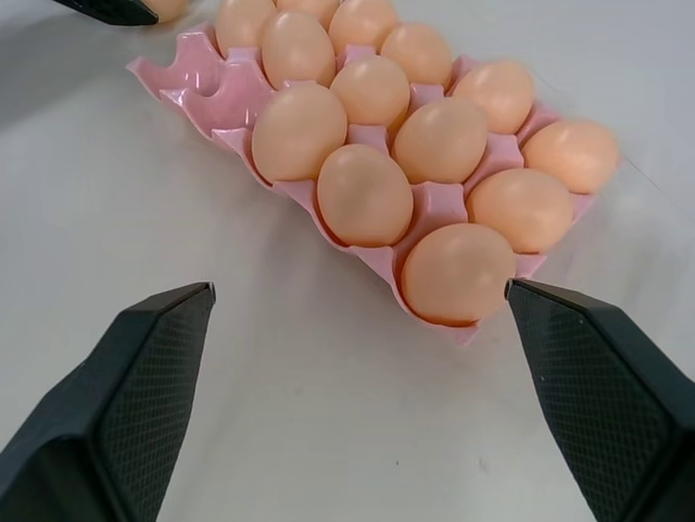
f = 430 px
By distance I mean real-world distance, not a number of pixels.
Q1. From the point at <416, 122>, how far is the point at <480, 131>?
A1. 0.027 m

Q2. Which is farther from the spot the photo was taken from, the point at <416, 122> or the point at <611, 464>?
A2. The point at <416, 122>

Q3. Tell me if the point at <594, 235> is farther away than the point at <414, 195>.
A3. Yes

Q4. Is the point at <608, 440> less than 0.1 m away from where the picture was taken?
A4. Yes

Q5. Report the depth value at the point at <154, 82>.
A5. 0.214 m

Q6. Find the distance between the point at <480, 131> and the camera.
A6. 0.180 m

